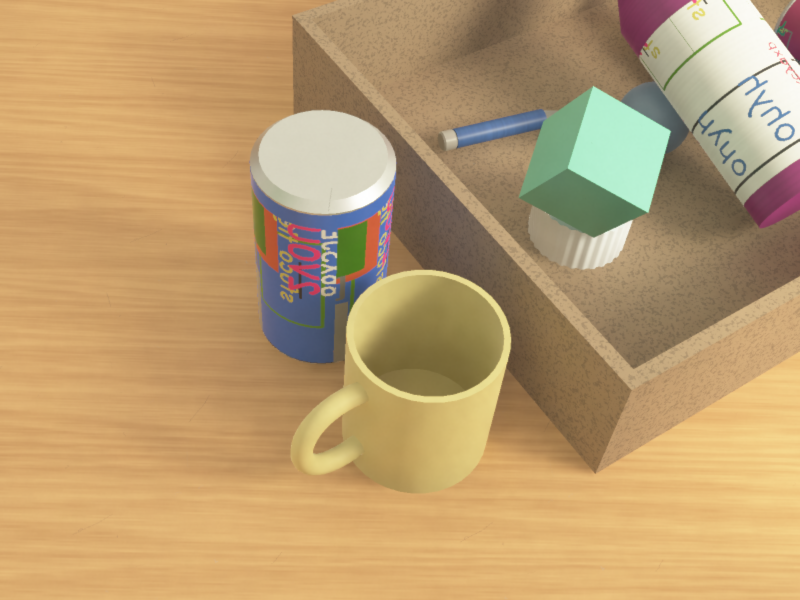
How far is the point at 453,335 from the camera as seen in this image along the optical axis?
0.517 m

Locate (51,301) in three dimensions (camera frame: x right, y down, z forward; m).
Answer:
(-0.186, 0.001, 0.563)

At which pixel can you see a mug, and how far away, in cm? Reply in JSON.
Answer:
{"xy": [415, 356], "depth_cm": 53.8}

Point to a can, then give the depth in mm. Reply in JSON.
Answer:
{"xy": [318, 227], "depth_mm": 462}

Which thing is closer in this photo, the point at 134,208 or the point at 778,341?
the point at 778,341

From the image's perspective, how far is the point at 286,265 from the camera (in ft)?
1.602

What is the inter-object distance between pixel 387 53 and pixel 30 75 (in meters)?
0.228

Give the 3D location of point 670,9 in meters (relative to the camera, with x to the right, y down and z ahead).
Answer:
(0.150, -0.161, 0.584)

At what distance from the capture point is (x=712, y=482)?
52.2 centimetres

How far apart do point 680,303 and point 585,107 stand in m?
0.131

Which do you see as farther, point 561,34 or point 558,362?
point 561,34

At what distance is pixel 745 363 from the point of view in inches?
20.98

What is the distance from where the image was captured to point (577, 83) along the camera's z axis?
27.56 inches

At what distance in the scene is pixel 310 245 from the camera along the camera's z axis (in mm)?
472

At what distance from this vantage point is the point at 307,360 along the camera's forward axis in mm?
543

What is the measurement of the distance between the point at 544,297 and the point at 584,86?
0.254m

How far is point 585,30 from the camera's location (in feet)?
2.415

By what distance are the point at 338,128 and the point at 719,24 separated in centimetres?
23.3

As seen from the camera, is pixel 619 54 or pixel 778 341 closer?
pixel 778 341
